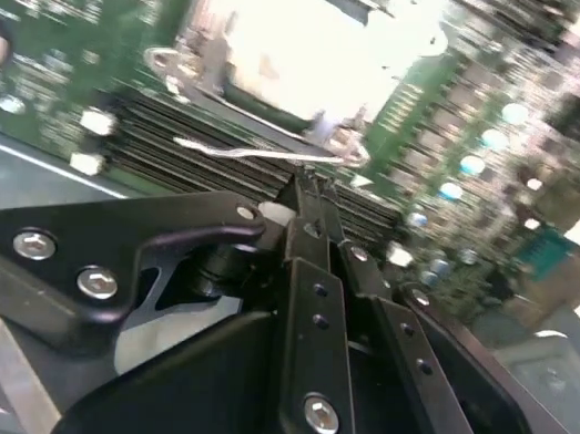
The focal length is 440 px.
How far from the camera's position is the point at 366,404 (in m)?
0.08

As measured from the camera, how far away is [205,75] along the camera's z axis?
17.5cm

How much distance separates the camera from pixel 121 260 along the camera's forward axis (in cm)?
7.6

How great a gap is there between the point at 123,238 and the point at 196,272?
0.093ft

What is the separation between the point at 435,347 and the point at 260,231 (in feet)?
0.16

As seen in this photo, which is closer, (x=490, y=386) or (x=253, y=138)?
(x=490, y=386)

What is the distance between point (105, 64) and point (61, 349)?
5.71 inches

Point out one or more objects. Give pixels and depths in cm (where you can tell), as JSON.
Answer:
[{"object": "cpu cover", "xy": [212, 83], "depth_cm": 17.7}, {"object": "thin wire locking lever", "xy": [241, 151]}]

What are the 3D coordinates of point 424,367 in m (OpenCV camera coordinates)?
(0.026, 0.029, 0.085)

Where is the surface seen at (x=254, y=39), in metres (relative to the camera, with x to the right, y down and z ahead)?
(-0.013, -0.067, 0.166)

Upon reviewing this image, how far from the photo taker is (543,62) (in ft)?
0.58

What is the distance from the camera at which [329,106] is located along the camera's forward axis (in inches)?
7.14

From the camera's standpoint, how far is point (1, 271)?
0.06 metres

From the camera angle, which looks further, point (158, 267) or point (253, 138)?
point (253, 138)

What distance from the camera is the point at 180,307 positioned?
0.341 ft

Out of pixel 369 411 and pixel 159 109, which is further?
pixel 159 109

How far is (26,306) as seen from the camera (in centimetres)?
6.4

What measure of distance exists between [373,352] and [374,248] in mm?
134
